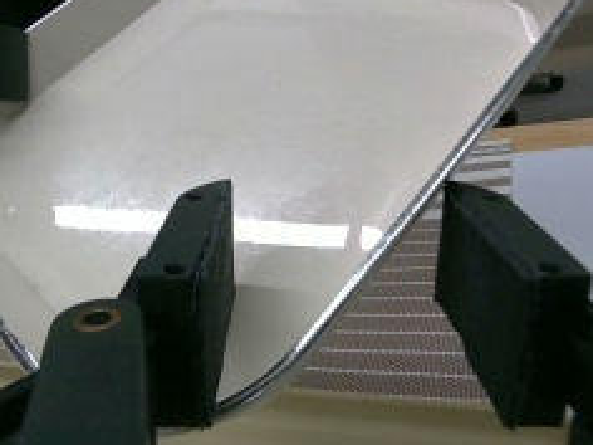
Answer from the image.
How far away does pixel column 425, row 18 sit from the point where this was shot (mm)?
170 millimeters.
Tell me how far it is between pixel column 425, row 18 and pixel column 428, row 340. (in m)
0.149 meters.
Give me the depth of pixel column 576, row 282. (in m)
0.075 meters.
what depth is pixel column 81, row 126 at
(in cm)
17.3 centimeters.
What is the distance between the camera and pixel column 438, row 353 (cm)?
24.9 centimeters.
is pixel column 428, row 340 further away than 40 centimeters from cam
No.
